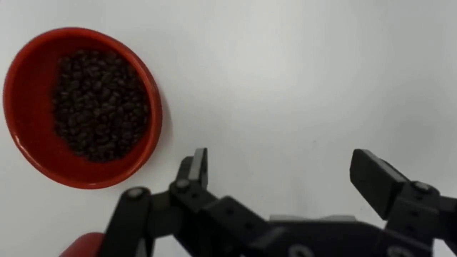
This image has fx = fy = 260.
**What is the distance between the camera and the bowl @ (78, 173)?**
Approx. 30.2 centimeters

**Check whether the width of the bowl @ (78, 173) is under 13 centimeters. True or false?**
False

